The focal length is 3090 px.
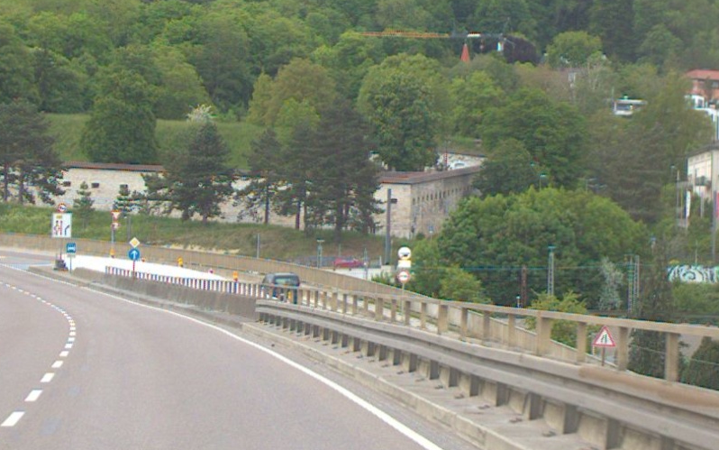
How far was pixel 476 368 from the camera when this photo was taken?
35.1 m

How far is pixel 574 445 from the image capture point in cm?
2357

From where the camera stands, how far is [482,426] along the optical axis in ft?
95.1

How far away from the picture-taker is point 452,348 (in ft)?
123

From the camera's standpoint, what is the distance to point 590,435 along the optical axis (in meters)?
25.0
